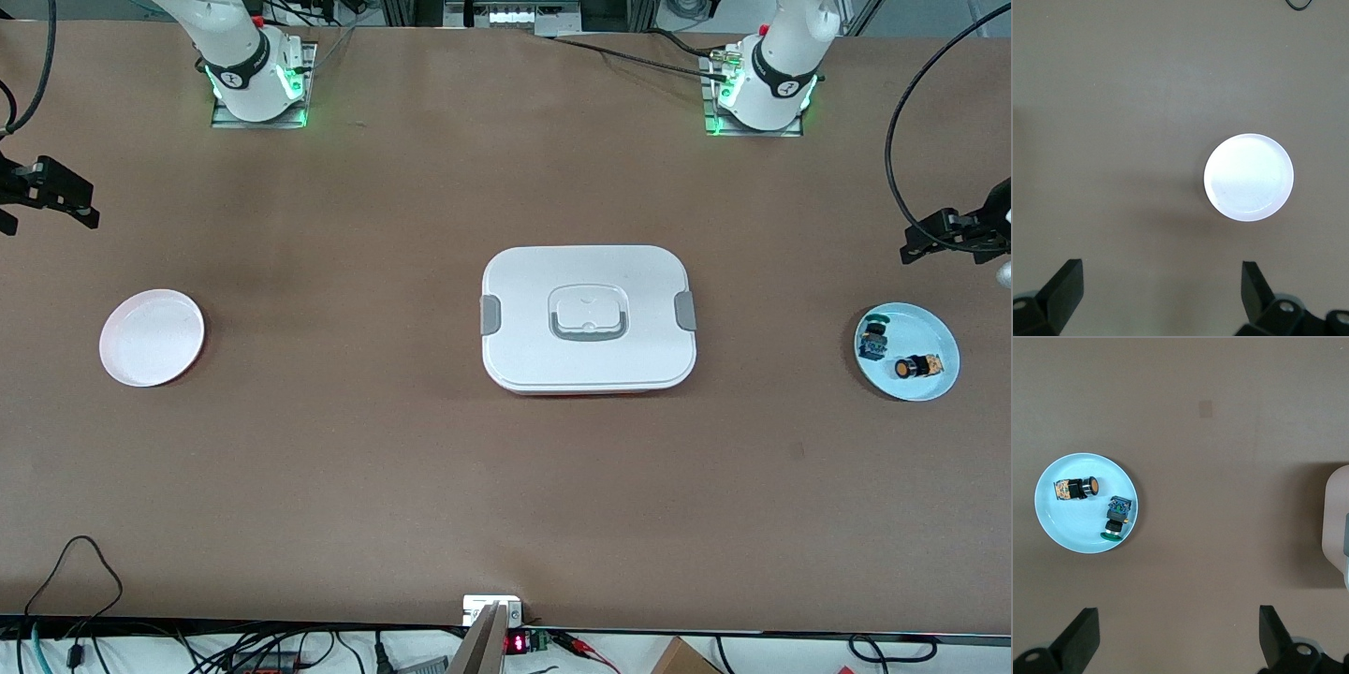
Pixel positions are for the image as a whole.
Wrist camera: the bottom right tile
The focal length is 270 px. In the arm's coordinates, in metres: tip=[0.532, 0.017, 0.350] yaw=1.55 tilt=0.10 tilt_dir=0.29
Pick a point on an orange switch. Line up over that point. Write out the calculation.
Orange switch: pixel (1075, 488)
Where the gripper would land: (1186, 507)
Gap right in the picture ≈ -0.194 m
Gap up in the picture ≈ 0.044 m
Picture right, in the arm's axes = (cos(yaw), sin(yaw)) = (cos(1.55), sin(1.55)) = (0.021, 1.000)
Picture up, in the arm's axes = (-sin(yaw), cos(yaw)) = (-1.000, 0.021)
Move = gap right * picture right + gap up * picture up = -0.194 * (0.021, 1.000) + 0.044 * (-1.000, 0.021) = (-0.048, -0.193) m
Goal = tip + move = (0.532, 0.017) + (-0.048, -0.193) = (0.484, -0.176) m
Distance to move = sqrt((-0.048)^2 + (-0.193)^2) = 0.199 m
Lined up already (within 0.02 m)? 0.199 >= 0.02, so no
